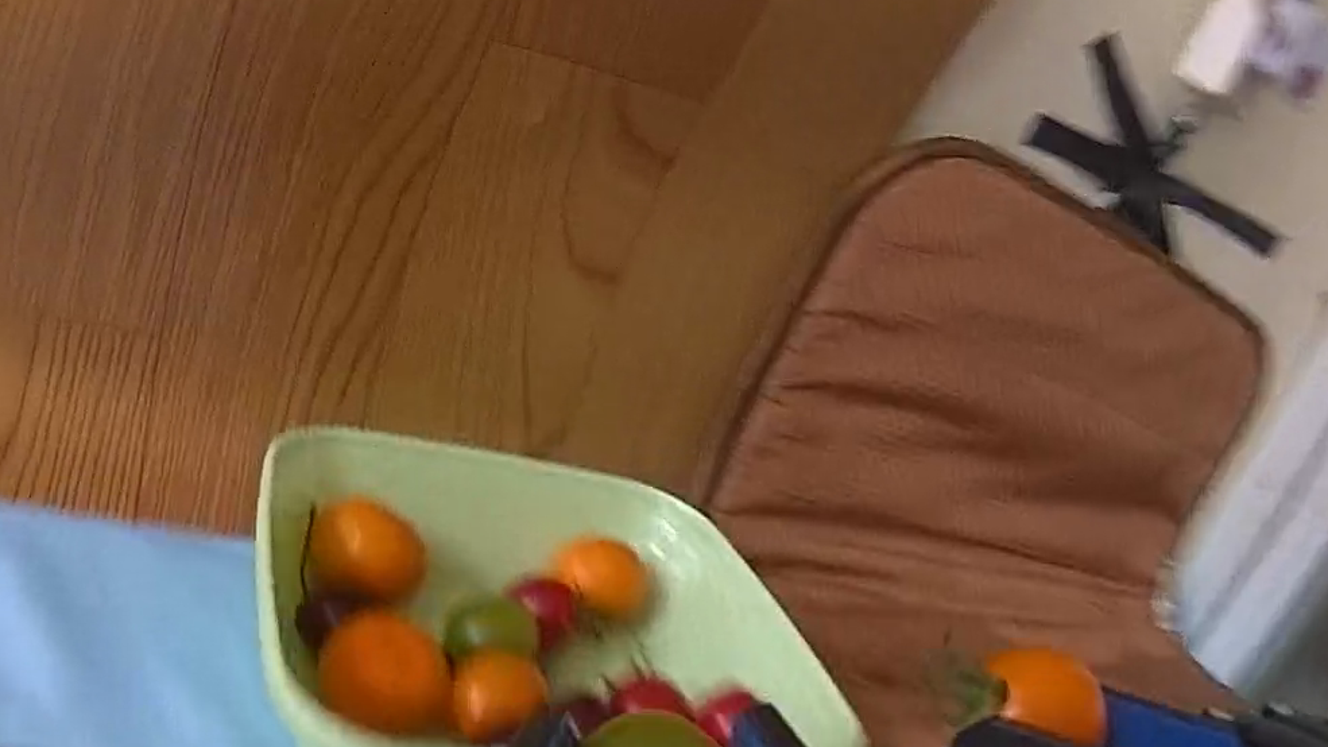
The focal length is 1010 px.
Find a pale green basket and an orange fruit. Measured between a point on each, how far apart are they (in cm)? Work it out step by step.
Pale green basket: pixel (495, 515), depth ~ 37.7 cm
Orange fruit: pixel (383, 674), depth ~ 27.3 cm
Offset in the image plane ~ 4.6 cm
Depth offset = 37.7 - 27.3 = 10.4 cm
Total distance = sqrt(offset in the image plane**2 + depth offset**2) = sqrt(4.6**2 + 10.4**2) = 11.4 cm
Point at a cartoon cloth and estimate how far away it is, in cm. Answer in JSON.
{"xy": [53, 668], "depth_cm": 25.4}
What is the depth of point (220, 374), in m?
0.37
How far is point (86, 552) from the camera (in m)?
0.30
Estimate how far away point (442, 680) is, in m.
0.28
